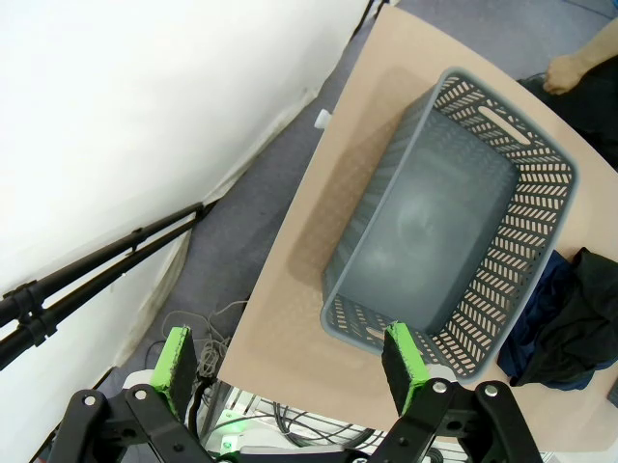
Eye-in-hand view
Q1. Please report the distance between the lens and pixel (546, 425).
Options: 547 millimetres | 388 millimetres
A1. 547 millimetres

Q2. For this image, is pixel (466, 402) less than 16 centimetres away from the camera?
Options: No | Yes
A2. Yes

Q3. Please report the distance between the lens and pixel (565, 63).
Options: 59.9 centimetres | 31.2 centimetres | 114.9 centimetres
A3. 59.9 centimetres

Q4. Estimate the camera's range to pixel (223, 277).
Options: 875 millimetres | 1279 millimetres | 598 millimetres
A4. 1279 millimetres

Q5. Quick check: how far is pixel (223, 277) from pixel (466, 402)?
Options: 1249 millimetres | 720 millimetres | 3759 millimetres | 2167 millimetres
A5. 1249 millimetres

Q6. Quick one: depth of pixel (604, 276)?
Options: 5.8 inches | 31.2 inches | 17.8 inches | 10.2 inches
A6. 17.8 inches

